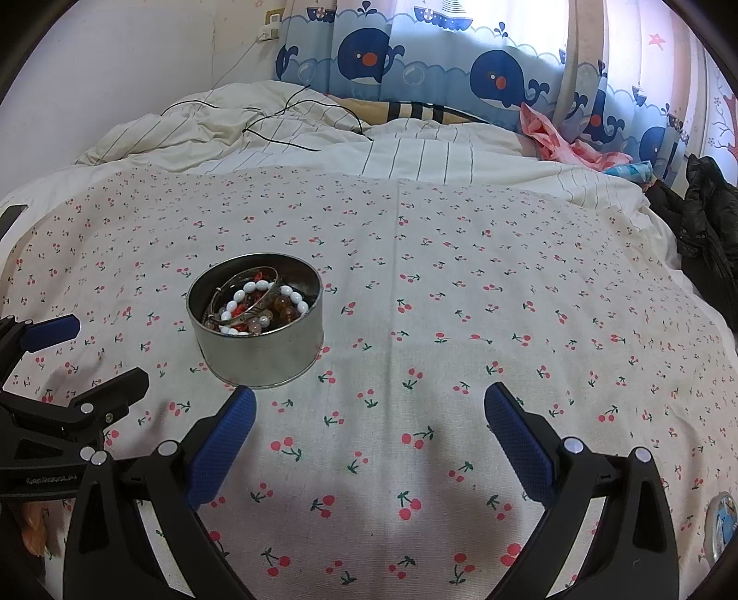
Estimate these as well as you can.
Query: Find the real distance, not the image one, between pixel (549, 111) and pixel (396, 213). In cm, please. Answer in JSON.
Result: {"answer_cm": 92.2}
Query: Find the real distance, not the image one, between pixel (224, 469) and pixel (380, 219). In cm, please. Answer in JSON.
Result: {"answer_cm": 32.7}
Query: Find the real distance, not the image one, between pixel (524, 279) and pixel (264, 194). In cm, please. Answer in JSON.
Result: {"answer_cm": 36.9}
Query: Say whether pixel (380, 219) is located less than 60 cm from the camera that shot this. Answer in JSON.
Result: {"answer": true}
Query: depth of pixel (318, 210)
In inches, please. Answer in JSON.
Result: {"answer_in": 14.4}
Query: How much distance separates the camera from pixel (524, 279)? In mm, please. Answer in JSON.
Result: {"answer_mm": 260}
